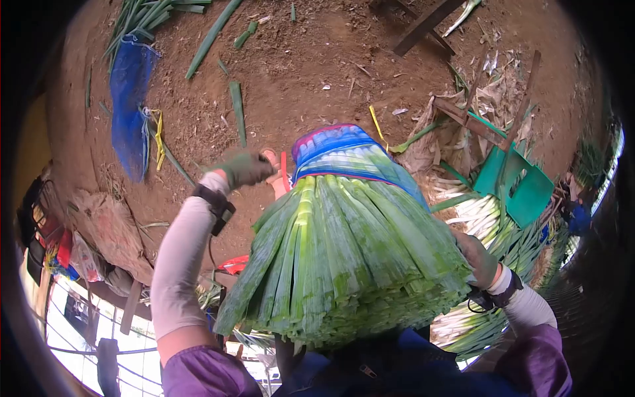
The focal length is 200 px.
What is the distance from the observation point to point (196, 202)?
0.266 metres

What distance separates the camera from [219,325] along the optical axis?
0.153 metres

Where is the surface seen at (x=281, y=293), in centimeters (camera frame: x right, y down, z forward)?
(-5.0, 11.2, 23.1)

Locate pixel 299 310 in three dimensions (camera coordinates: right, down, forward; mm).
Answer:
(-25, 125, 213)

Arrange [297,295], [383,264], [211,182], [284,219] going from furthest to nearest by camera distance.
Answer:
[284,219] → [211,182] → [297,295] → [383,264]

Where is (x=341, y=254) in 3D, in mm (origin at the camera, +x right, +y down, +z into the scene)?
(22, 54, 212)

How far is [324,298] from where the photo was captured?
8.63 inches

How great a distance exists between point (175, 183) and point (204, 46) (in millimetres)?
633

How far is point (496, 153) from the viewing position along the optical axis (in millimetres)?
579

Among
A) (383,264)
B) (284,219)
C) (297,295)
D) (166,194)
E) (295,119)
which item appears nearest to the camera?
(383,264)

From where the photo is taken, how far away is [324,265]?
0.831 ft

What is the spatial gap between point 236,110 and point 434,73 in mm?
759

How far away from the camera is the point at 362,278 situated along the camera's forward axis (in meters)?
0.177

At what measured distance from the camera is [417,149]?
0.812 meters

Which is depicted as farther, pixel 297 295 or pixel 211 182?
pixel 211 182

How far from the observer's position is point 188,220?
0.831 feet

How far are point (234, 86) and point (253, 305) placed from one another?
2.066ft

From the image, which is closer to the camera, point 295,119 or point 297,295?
point 297,295

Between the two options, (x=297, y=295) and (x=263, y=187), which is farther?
(x=263, y=187)

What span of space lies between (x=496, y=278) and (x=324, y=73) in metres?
0.699

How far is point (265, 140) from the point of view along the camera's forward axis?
0.705 metres

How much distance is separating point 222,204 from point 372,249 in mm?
244

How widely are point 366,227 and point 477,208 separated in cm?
87.2
